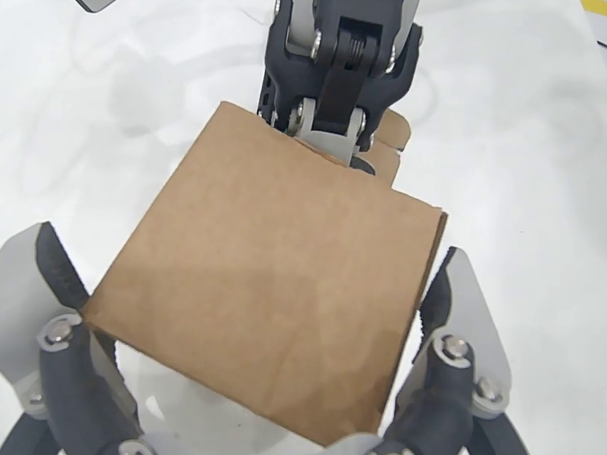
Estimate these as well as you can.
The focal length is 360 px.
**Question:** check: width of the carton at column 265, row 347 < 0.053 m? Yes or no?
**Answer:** no

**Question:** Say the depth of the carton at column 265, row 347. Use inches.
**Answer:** 3.5 in

